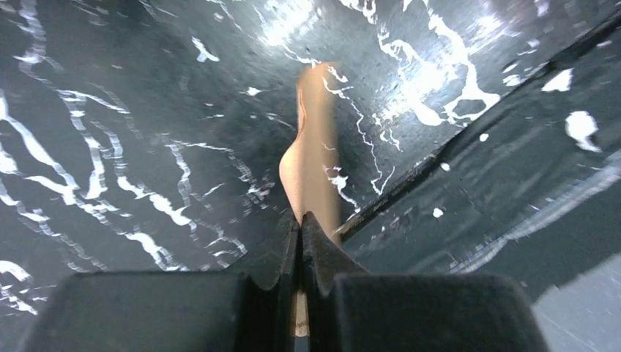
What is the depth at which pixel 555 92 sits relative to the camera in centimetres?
17.3

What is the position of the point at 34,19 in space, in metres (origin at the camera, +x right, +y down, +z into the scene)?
(-0.155, -0.091, 0.179)

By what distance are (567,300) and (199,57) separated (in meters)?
0.281

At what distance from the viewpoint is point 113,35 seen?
17.9 centimetres

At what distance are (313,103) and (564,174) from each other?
6.05 inches

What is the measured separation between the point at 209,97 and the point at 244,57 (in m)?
0.031

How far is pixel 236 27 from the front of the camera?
0.172 meters

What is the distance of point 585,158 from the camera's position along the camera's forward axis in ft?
0.595

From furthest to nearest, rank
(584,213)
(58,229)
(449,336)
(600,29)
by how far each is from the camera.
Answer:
1. (58,229)
2. (584,213)
3. (600,29)
4. (449,336)

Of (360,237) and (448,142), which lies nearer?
(448,142)

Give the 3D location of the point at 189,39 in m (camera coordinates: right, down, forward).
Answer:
(-0.065, -0.078, 0.176)

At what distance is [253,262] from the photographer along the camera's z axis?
0.283 feet

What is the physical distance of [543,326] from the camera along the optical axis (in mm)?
217

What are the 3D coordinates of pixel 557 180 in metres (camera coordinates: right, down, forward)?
(0.151, 0.000, 0.186)

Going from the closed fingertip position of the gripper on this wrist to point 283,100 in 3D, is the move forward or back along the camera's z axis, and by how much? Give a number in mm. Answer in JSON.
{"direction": "forward", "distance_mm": 33}

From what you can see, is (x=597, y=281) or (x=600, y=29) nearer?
(x=600, y=29)

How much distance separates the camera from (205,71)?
0.181 metres

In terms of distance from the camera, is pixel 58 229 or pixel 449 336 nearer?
pixel 449 336

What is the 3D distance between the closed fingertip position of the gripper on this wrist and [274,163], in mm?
55

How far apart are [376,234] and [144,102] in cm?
16.6

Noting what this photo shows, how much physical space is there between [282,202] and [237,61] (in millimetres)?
88

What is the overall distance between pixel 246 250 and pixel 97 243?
109mm

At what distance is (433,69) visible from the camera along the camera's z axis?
17.1 centimetres

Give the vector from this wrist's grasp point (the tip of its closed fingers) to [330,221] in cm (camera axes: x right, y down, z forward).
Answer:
(1.9, 0.9, 5.5)

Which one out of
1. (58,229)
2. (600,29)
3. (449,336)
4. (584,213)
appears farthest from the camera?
(58,229)

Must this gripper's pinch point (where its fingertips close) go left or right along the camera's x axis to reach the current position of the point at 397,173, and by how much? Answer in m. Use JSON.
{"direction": "right", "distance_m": 0.058}

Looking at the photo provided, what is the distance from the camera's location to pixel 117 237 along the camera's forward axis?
221 millimetres
